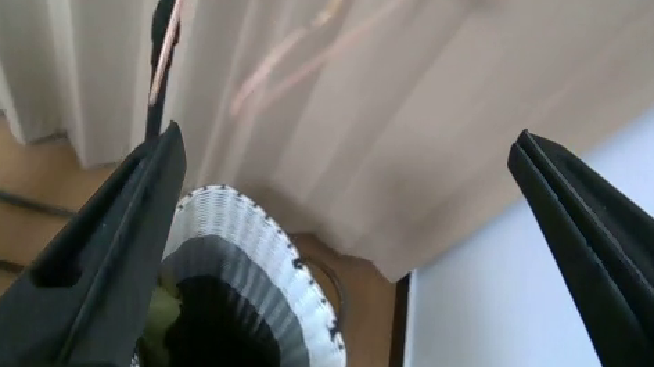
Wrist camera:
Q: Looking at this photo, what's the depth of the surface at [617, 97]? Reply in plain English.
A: It's roughly 76.1 centimetres from the lens.
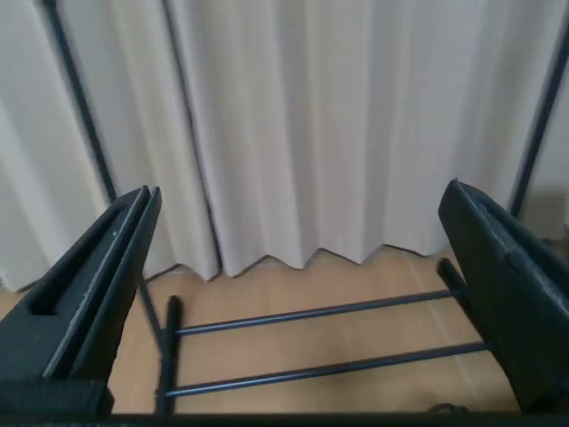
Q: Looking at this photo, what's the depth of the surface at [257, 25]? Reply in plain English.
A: It's roughly 76.6 centimetres from the lens.
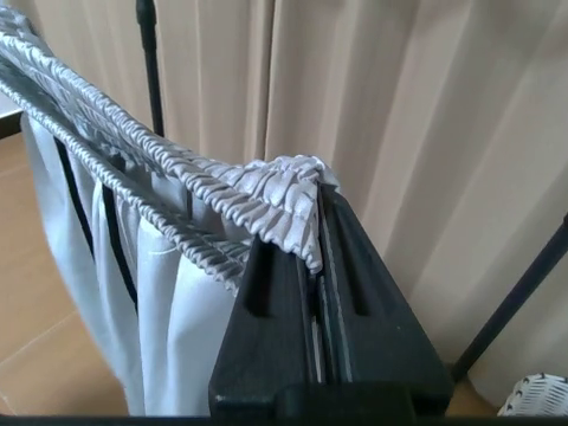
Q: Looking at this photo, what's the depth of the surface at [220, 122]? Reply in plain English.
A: It's roughly 97.9 centimetres from the lens.
